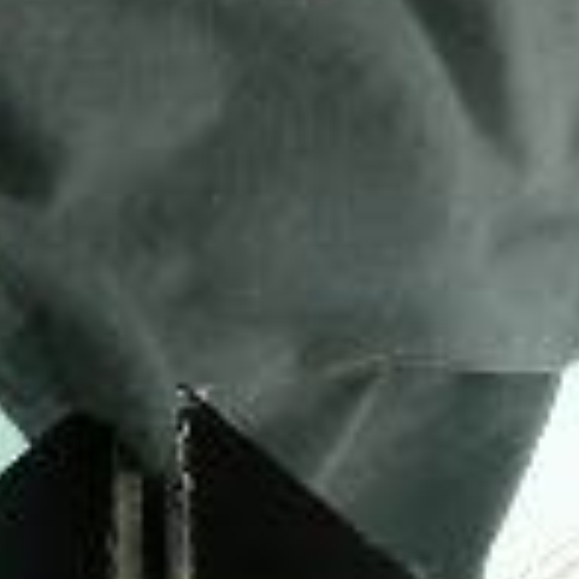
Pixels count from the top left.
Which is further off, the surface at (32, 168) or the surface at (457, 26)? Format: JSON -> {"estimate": "surface at (457, 26)"}
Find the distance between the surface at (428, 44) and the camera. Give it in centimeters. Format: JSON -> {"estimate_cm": 22.1}
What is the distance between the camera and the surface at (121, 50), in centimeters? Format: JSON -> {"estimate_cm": 16.8}
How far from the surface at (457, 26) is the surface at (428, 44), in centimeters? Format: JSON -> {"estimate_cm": 0.6}
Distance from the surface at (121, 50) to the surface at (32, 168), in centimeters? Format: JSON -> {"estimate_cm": 1.8}
